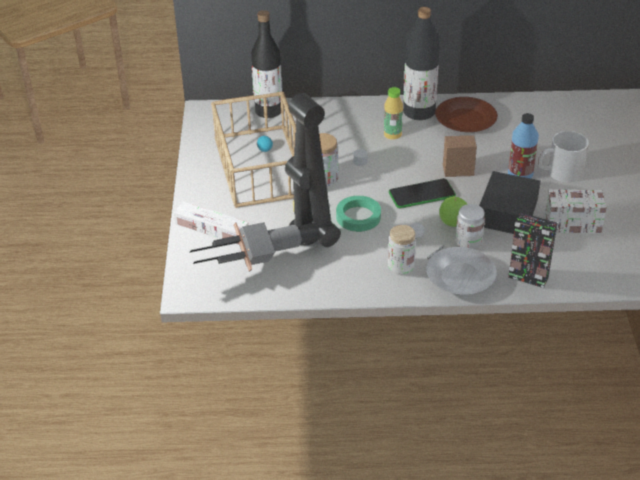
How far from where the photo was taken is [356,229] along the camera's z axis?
266.8 centimetres

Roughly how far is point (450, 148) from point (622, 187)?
44.2 cm

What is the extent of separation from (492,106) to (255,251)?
2.925 ft

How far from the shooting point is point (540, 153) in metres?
2.894

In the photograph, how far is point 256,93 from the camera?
2.992 meters

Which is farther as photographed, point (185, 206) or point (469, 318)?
point (469, 318)

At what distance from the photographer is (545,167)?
9.199 ft

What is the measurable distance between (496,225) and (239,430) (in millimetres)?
1074

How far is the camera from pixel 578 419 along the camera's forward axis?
327.9 centimetres

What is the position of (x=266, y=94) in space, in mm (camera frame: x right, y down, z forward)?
(-139, -379, 2906)

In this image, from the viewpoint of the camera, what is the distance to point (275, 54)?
2914 millimetres

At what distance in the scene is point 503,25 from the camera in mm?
3033

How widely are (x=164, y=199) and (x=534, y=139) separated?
1.733m

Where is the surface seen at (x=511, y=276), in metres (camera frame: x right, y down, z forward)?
(0.435, 0.083, 2.538)

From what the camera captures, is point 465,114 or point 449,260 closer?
point 449,260

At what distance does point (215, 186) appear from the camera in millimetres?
2812

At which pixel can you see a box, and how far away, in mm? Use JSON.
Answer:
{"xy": [206, 221], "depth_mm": 2649}

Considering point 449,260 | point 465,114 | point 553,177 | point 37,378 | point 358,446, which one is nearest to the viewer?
point 449,260
